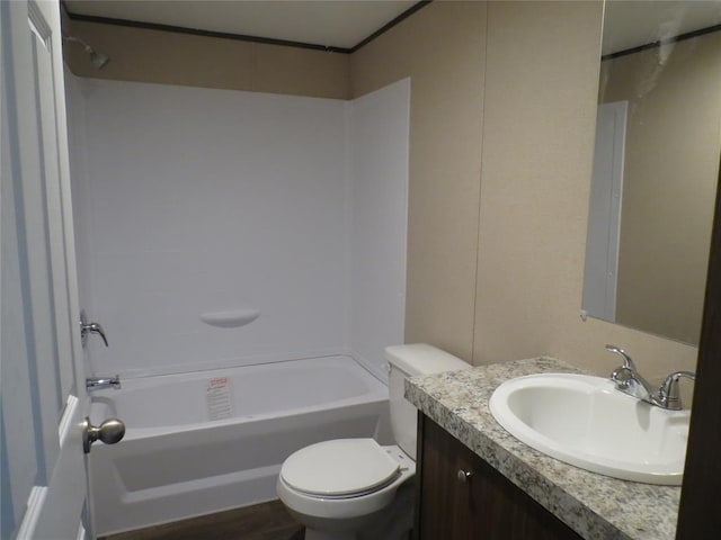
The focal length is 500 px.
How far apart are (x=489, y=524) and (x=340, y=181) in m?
2.45

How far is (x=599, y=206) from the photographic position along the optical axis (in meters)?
1.49

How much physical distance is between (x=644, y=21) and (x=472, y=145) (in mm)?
763

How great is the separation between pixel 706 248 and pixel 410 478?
1301mm

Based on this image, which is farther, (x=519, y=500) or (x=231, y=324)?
(x=231, y=324)

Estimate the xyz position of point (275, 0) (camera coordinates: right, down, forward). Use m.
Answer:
(-0.40, -1.26, 2.35)

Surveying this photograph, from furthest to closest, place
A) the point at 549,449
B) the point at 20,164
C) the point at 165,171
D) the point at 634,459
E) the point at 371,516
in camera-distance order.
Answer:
the point at 165,171, the point at 371,516, the point at 634,459, the point at 549,449, the point at 20,164

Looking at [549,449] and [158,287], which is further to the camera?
[158,287]

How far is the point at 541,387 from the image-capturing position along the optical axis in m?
1.38

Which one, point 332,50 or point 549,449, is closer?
point 549,449

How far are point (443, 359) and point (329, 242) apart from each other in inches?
56.6

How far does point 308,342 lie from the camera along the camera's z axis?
10.9ft

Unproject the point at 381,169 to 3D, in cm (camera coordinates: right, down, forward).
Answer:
(12, -57, 282)

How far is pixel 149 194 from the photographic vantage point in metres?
2.85

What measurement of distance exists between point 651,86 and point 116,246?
103 inches

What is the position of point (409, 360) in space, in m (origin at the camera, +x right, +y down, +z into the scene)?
(0.20, 0.38, 2.08)

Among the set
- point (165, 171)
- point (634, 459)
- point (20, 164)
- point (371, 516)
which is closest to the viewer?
point (20, 164)

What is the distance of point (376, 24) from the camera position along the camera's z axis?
104 inches

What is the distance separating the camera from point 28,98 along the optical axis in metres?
0.66

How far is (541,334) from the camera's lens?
170cm

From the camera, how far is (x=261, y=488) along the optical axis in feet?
8.33

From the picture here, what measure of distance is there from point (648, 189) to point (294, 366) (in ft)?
7.83

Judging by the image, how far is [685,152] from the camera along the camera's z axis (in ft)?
4.12
